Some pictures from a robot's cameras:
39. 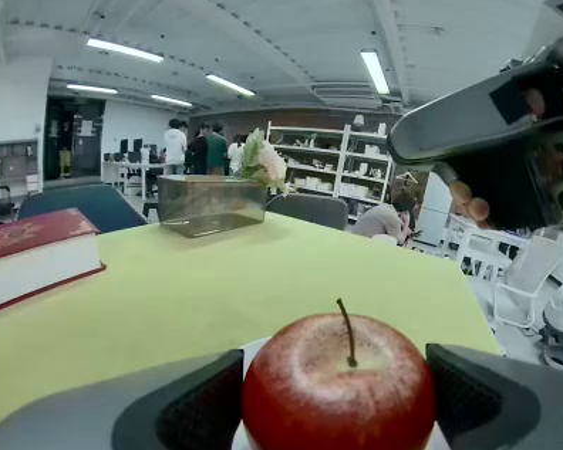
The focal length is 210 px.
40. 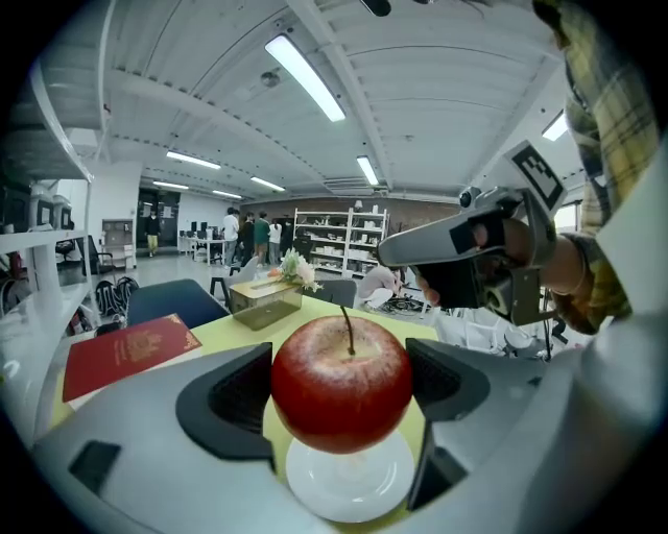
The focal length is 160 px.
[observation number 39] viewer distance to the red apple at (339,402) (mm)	66
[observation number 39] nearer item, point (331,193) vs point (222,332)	point (222,332)
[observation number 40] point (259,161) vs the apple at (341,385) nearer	apple at (341,385)
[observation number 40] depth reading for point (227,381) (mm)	59
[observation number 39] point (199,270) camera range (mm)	274
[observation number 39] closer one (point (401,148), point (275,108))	point (401,148)
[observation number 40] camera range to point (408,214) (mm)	4126
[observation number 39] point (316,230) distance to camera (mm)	526
